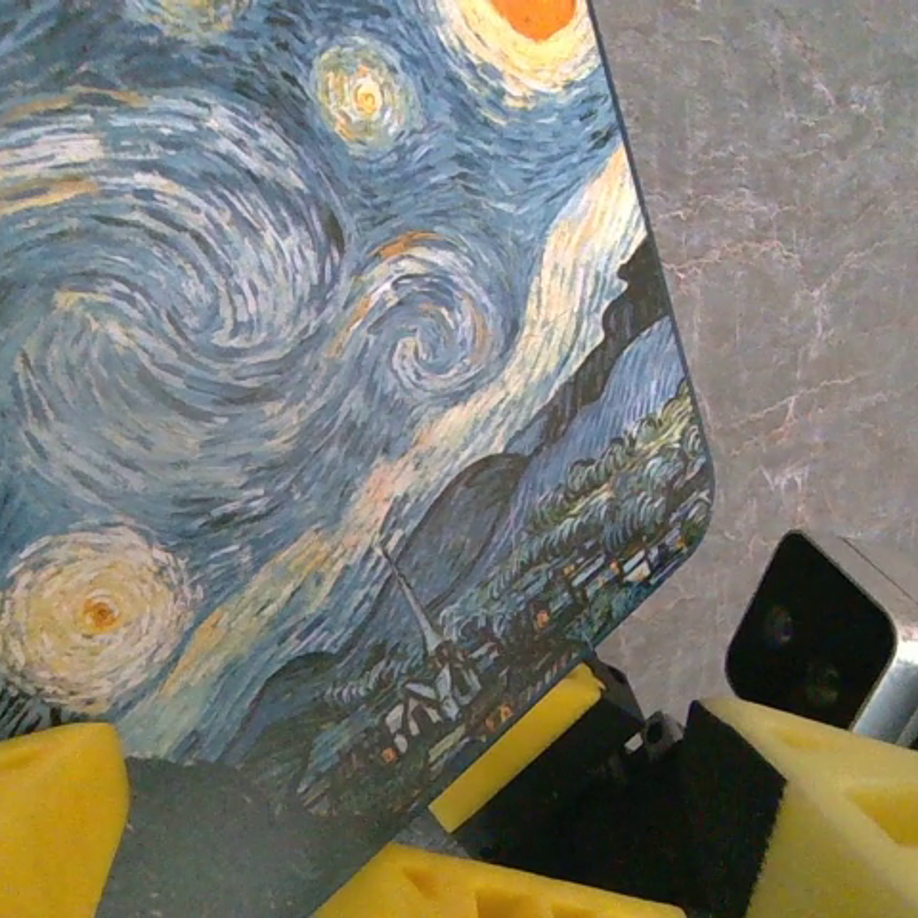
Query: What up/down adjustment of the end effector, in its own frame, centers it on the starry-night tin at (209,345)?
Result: up 4.4 centimeters
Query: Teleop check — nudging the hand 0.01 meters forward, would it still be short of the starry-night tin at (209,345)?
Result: yep
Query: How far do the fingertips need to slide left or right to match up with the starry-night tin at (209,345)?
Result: left 2.4 centimeters
